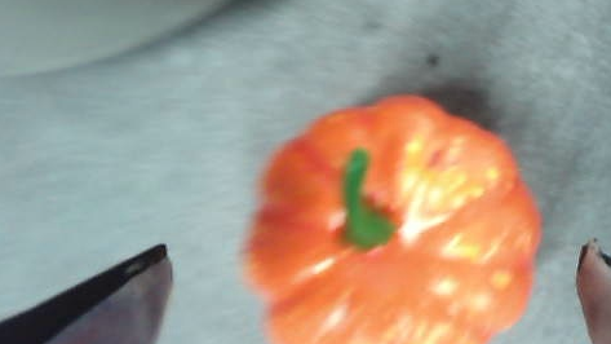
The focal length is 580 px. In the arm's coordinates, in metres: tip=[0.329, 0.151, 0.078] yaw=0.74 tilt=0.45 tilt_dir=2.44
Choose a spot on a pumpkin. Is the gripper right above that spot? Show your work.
Pumpkin: at (394, 239)
Where the gripper would land: (379, 254)
Gap right in the picture: about 0.003 m
Gap up in the picture: about 0.004 m
Picture right, in the arm's axes = (cos(yaw), sin(yaw)) = (cos(0.74), sin(0.74)) = (0.738, 0.674)
Picture up, in the arm's axes = (-sin(yaw), cos(yaw)) = (-0.674, 0.738)
Move = gap right * picture right + gap up * picture up = 0.003 * (0.738, 0.674) + 0.004 * (-0.674, 0.738) = (0.000, 0.005) m
Target = tip + move = (0.329, 0.151) + (0.000, 0.005) = (0.329, 0.156) m
Distance to move = sqrt(0.000^2 + 0.005^2) = 0.005 m
Lined up (within 0.02 m)? 0.005 < 0.02, so yes
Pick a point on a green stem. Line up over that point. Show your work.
Green stem: at (368, 230)
Where the gripper would land: (379, 254)
Gap right in the picture: about -0.002 m
Gap up in the picture: about 0.006 m
Picture right, in the arm's axes = (cos(yaw), sin(yaw)) = (cos(0.74), sin(0.74)) = (0.738, 0.674)
Picture up, in the arm's axes = (-sin(yaw), cos(yaw)) = (-0.674, 0.738)
Move = gap right * picture right + gap up * picture up = -0.002 * (0.738, 0.674) + 0.006 * (-0.674, 0.738) = (-0.006, 0.003) m
Target = tip + move = (0.329, 0.151) + (-0.006, 0.003) = (0.323, 0.154) m
Distance to move = sqrt((-0.006)^2 + 0.003^2) = 0.007 m
Lined up already (within 0.02 m)? 0.007 < 0.02, so yes
